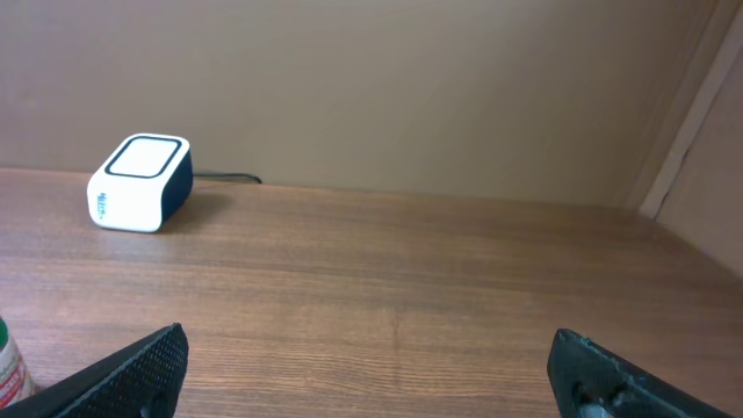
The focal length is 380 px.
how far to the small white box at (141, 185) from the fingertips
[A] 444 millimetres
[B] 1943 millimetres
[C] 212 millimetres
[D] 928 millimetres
A
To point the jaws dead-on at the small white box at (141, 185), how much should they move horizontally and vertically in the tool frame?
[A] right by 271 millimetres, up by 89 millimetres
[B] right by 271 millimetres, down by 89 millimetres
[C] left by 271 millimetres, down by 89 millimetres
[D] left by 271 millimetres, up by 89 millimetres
C
